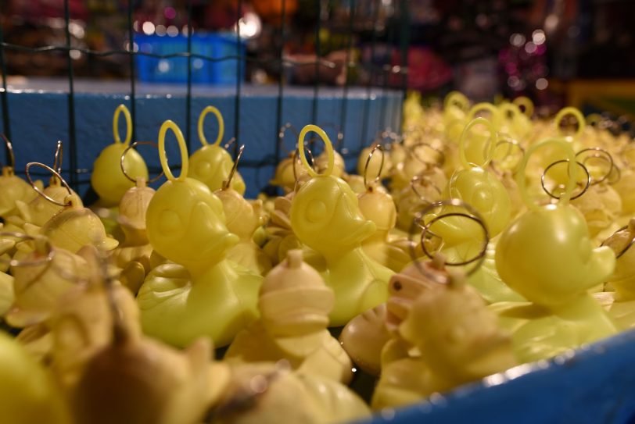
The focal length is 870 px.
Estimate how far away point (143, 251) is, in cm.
48.7
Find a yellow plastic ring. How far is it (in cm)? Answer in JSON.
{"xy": [571, 170], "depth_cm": 38.0}
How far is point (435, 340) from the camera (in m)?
0.339
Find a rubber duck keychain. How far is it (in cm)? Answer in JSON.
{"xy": [195, 265], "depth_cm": 42.4}
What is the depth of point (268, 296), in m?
0.364
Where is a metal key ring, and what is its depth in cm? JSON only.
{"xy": [447, 215], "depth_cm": 37.3}
